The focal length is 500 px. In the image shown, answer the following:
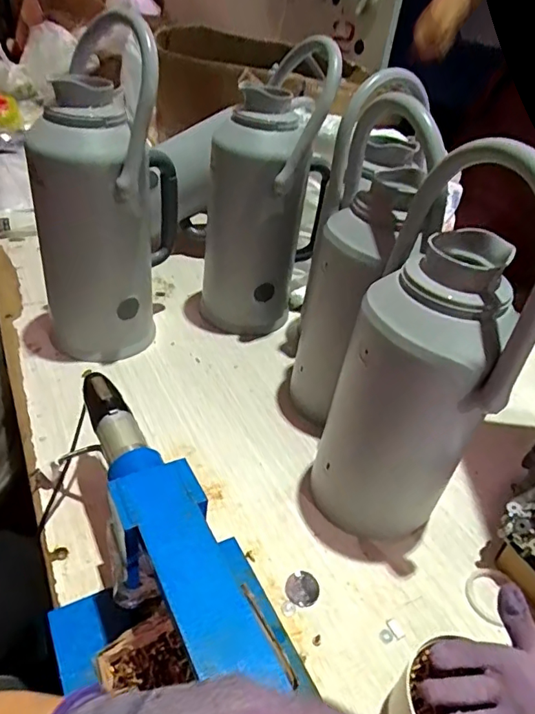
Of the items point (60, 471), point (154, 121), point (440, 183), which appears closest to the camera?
point (440, 183)

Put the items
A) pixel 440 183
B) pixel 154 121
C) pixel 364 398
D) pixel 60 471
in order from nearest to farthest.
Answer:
pixel 440 183
pixel 364 398
pixel 60 471
pixel 154 121

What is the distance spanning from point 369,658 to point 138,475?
0.30 metres

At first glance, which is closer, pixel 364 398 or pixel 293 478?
pixel 364 398

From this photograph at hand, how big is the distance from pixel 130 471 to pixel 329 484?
0.26m

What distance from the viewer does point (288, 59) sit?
72.3 cm

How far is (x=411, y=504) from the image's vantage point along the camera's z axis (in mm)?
587

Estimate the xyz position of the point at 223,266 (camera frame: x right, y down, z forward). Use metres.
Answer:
(-0.074, -0.153, 0.843)

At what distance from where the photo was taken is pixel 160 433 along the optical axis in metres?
0.69

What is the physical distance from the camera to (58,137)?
583 millimetres

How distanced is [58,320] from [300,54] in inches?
21.40

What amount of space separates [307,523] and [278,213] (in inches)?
17.31

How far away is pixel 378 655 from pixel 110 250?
1.984 ft

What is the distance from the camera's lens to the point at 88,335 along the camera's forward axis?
780 millimetres

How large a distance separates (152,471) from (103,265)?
0.41m

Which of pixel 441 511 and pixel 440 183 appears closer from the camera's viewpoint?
pixel 440 183

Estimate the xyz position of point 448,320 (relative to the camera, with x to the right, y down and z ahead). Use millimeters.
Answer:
(159, -32, 437)

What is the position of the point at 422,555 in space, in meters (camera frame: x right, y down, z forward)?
(0.184, 0.236, 0.592)

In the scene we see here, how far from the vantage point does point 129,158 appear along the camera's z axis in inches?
24.18

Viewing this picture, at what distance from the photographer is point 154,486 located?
417mm

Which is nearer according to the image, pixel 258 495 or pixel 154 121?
pixel 258 495

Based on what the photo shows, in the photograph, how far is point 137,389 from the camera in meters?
0.74

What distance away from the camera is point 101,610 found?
1.616ft
